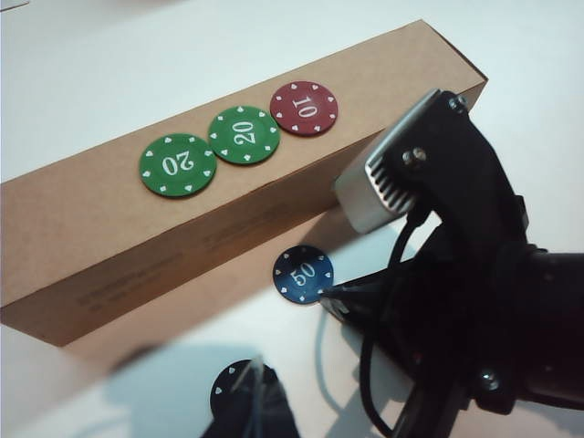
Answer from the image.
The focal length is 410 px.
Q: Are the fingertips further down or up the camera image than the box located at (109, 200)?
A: Down
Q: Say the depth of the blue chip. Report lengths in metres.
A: 0.262
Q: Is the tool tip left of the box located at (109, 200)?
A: No
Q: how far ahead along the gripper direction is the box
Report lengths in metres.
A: 0.119
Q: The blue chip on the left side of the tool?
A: No
